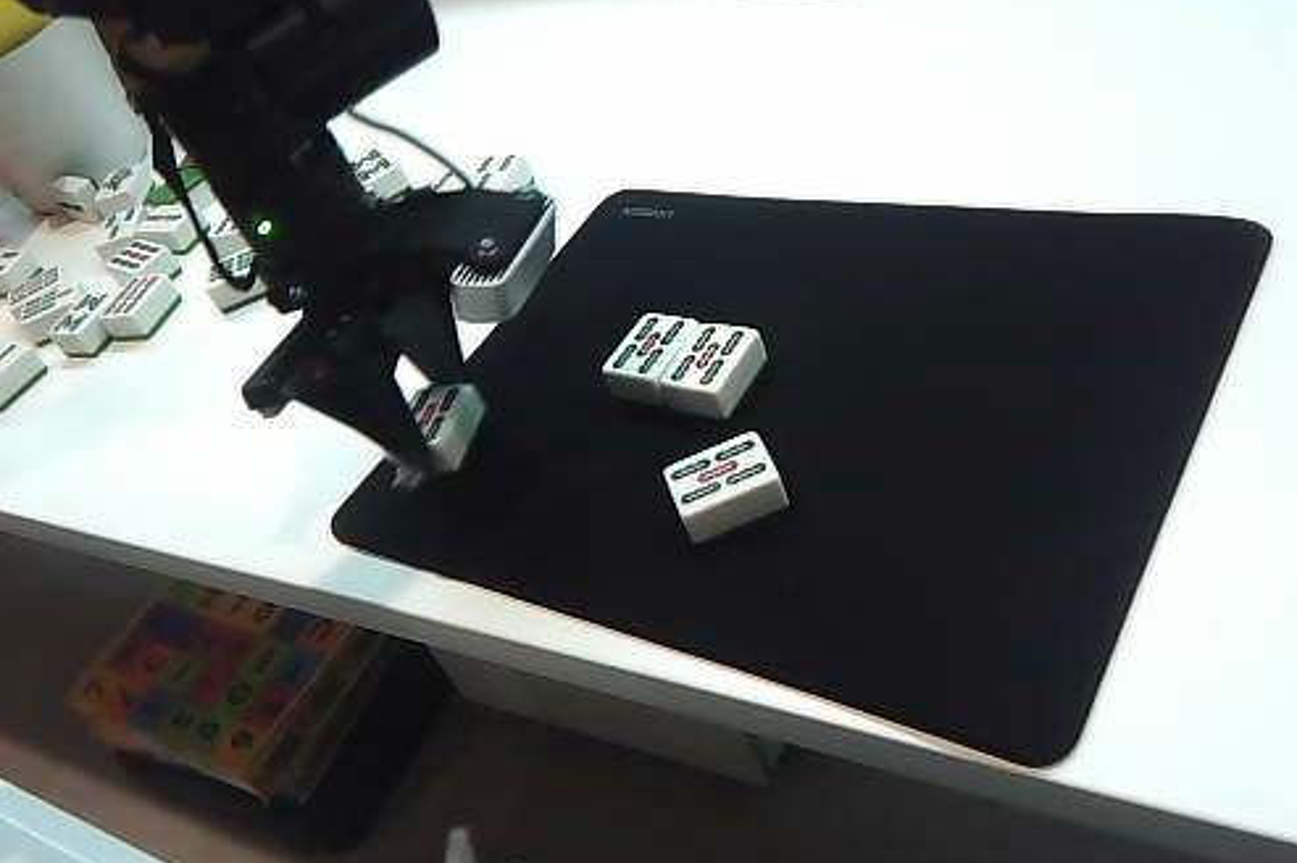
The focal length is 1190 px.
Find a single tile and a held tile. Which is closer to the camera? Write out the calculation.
Single tile: pixel (724, 485), depth ≈ 49.4 cm
Held tile: pixel (443, 422), depth ≈ 57.3 cm
Compare the depths: 49.4 < 57.3
Answer: single tile
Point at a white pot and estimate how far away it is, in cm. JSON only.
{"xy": [38, 103], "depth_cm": 98.1}
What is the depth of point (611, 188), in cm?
74.2
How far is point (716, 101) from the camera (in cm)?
77.7
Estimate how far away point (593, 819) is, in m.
1.296
